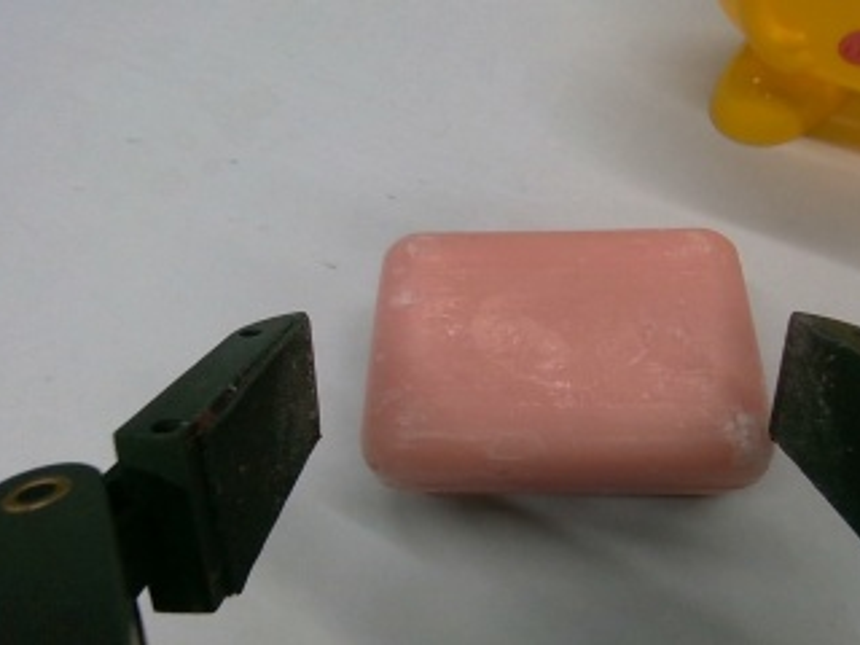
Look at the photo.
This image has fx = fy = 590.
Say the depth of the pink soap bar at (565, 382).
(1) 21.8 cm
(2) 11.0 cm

(2)

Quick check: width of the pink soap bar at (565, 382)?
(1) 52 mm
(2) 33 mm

(1)

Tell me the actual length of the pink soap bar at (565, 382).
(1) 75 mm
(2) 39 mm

(1)

